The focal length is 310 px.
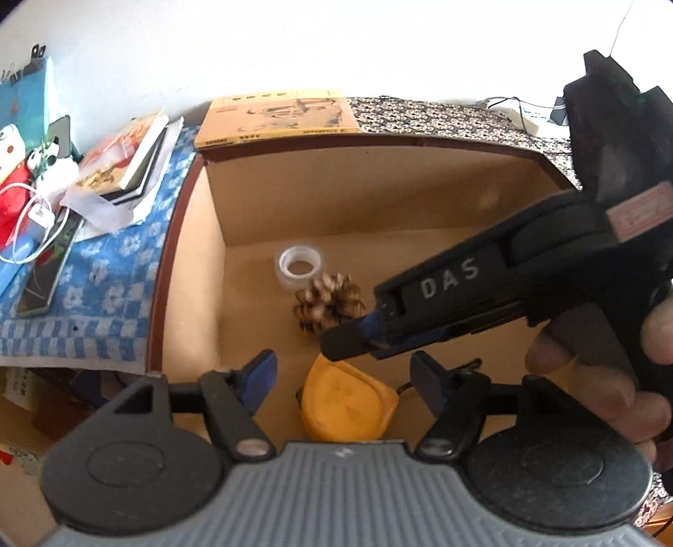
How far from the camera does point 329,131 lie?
0.425 m

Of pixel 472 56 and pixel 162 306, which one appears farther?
pixel 472 56

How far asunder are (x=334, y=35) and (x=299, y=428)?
1.930 feet

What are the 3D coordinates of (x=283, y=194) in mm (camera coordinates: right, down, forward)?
(-52, -70, 246)

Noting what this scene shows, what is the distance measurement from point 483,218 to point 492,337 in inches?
5.44

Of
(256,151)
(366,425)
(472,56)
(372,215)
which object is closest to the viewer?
(366,425)

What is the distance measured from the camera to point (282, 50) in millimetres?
442

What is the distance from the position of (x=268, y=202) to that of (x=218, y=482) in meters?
0.230

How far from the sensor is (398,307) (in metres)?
0.106

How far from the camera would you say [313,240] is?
29.0 cm

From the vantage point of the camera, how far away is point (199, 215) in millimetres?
197

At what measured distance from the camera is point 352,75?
0.505 metres

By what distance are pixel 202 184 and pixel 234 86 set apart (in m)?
0.413

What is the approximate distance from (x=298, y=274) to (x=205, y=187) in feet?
0.342

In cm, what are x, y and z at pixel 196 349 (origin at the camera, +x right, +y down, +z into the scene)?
(-8.9, 4.1, 16.7)

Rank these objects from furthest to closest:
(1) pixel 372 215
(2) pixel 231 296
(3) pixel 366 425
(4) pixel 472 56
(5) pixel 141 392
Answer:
(4) pixel 472 56 > (1) pixel 372 215 > (2) pixel 231 296 > (3) pixel 366 425 > (5) pixel 141 392

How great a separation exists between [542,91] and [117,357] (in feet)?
2.996

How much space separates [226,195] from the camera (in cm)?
23.2

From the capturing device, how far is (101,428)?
0.052m

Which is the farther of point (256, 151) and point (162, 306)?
point (256, 151)

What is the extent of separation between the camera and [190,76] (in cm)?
43.5

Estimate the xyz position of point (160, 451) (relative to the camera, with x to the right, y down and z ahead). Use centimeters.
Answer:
(-4.1, 3.7, 5.2)

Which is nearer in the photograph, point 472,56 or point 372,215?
point 372,215
